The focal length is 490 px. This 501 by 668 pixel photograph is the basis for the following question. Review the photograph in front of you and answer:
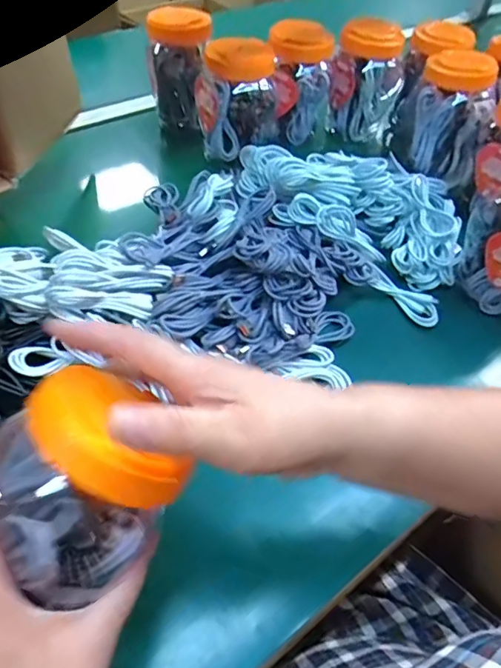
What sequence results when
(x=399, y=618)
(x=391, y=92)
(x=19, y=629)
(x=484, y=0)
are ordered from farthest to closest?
(x=484, y=0) → (x=391, y=92) → (x=399, y=618) → (x=19, y=629)

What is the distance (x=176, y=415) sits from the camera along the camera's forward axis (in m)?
0.213

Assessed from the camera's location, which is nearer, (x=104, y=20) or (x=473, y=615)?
(x=473, y=615)

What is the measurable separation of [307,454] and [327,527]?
10.44 inches

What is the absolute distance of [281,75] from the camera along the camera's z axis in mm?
709

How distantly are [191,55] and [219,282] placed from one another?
42.1cm

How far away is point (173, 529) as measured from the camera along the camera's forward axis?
47.5 cm

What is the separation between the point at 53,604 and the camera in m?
0.232

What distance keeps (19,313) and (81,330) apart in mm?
240

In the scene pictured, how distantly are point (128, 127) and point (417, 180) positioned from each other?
1.554ft

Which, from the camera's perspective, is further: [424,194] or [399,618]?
[424,194]

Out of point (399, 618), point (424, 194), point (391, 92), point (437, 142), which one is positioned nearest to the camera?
point (399, 618)

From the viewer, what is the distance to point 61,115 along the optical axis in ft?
2.302

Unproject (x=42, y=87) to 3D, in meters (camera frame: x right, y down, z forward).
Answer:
(-0.284, -0.336, 0.668)

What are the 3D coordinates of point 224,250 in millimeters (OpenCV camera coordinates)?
(-30, -94, 555)

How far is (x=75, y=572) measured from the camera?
0.242m

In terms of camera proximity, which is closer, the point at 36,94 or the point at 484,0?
the point at 36,94

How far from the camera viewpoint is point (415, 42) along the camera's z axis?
764 millimetres

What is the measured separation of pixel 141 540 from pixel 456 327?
466 millimetres

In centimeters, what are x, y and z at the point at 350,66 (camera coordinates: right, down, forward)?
(15.1, -40.3, 73.5)

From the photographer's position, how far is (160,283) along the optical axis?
50.7 centimetres

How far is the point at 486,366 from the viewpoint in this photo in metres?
0.587

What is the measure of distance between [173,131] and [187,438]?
28.57 inches
